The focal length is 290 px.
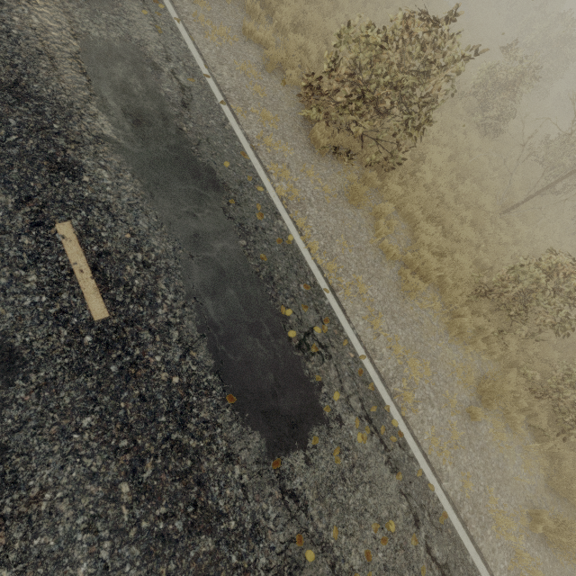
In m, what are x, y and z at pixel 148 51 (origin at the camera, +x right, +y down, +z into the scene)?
(-2.87, -4.88, 5.95)

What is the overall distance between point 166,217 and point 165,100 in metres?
2.73

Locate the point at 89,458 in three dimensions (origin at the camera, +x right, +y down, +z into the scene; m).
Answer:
(-2.25, 1.93, 3.26)

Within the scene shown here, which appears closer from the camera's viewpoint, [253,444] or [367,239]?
[253,444]

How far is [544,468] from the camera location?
6676 mm

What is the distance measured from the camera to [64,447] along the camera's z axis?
321cm

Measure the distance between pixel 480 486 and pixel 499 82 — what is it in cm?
1412

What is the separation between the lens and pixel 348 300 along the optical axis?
237 inches

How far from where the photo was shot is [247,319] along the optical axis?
15.4ft

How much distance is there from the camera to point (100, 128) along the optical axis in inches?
189

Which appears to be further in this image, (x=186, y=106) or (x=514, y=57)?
(x=514, y=57)

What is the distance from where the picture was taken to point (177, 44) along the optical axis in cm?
645

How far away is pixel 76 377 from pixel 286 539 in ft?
11.1

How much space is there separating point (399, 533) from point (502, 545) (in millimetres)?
2727

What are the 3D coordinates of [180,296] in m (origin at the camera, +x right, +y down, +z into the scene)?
(-1.62, 0.13, 4.35)

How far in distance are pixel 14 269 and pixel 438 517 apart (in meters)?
7.40

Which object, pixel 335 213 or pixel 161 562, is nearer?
pixel 161 562

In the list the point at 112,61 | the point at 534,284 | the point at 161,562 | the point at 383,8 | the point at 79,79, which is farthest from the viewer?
the point at 383,8

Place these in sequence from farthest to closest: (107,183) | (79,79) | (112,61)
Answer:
(112,61) → (79,79) → (107,183)

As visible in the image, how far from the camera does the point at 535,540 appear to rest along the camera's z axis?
5.80m

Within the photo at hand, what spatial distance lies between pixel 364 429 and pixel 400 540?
1.61m

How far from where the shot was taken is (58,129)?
14.8ft

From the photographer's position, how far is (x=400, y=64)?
20.2ft
